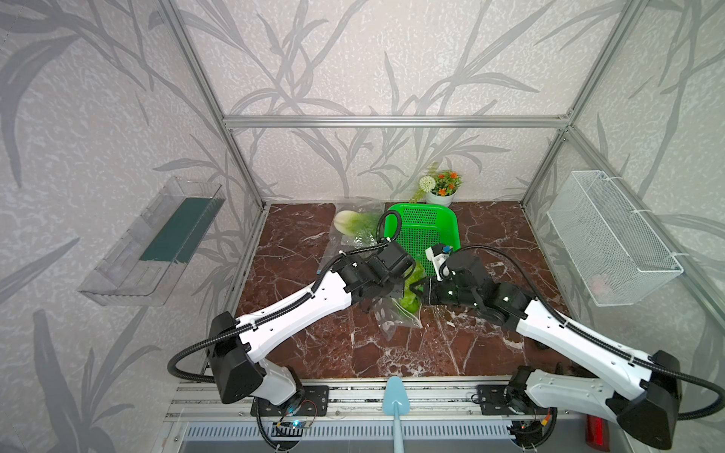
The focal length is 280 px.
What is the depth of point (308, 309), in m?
0.46
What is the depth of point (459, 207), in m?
1.22
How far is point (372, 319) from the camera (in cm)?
89.9
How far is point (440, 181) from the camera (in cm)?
109.4
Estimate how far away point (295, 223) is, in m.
1.16
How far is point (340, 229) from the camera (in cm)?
108.0
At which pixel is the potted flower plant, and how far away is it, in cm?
(440, 189), 110.1 cm
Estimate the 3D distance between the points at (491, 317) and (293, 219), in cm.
89.5
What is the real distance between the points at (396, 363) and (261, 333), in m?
0.51
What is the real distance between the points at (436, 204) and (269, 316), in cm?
83.3
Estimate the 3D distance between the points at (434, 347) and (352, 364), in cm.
25.3
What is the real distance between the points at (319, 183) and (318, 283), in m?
0.79
